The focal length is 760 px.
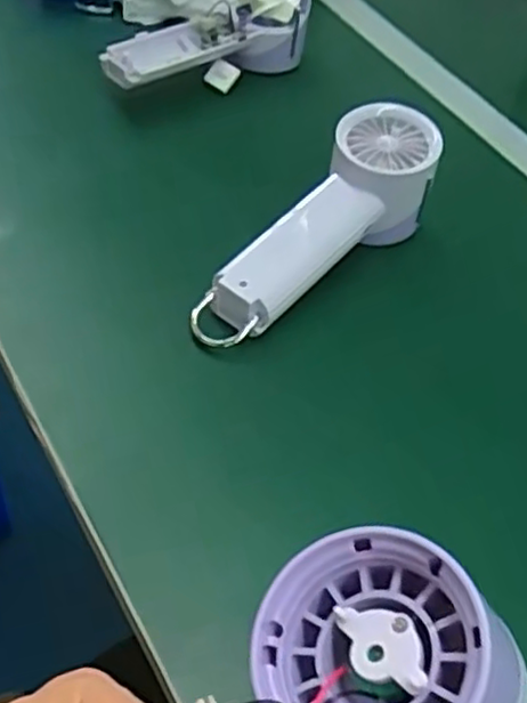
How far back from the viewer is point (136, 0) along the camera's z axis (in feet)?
2.098

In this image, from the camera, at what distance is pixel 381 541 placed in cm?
20.5

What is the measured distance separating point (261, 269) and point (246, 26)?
0.262 meters

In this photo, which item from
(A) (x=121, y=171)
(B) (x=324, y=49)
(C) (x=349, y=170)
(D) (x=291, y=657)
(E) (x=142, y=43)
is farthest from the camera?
(B) (x=324, y=49)

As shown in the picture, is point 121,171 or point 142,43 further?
point 142,43

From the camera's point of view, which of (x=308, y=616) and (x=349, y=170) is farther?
(x=349, y=170)

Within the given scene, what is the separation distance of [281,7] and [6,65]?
0.689ft

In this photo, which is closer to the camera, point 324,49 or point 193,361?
point 193,361

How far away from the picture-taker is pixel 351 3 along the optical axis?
2.438ft

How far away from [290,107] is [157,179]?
0.152m

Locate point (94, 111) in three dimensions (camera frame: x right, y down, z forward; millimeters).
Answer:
(-121, -170, 559)

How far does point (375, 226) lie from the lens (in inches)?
18.59

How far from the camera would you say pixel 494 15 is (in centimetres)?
116.6

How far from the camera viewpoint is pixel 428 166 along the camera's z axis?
45.7cm

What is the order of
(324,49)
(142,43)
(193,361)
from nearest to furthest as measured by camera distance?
1. (193,361)
2. (142,43)
3. (324,49)

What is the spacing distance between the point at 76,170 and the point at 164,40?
0.135m

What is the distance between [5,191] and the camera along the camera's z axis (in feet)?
1.689

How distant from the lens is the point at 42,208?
1.628ft

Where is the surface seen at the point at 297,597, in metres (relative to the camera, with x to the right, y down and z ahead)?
(0.009, 0.069, 0.209)

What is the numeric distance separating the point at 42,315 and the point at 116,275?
49 millimetres

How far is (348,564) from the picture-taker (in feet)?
0.689

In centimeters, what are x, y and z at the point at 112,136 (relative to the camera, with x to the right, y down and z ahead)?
(-10.6, -14.9, 54.7)

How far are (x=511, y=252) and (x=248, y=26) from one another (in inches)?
10.59
